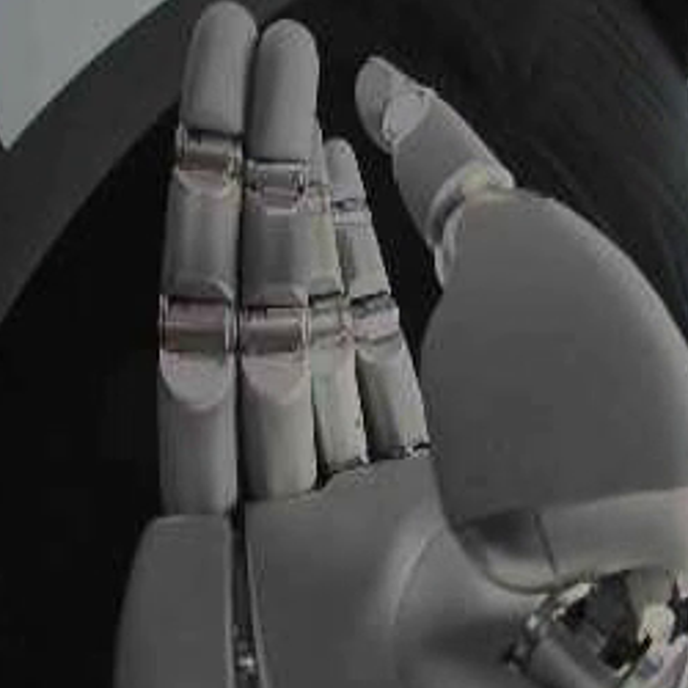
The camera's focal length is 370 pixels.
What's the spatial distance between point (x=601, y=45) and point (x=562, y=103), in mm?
668
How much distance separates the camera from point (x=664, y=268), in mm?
1147
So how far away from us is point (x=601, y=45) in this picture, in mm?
1231
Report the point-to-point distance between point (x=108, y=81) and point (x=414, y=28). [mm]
919
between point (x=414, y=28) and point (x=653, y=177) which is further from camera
point (x=653, y=177)
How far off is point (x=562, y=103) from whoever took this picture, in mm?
1042
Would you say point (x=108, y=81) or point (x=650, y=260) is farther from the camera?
point (x=650, y=260)
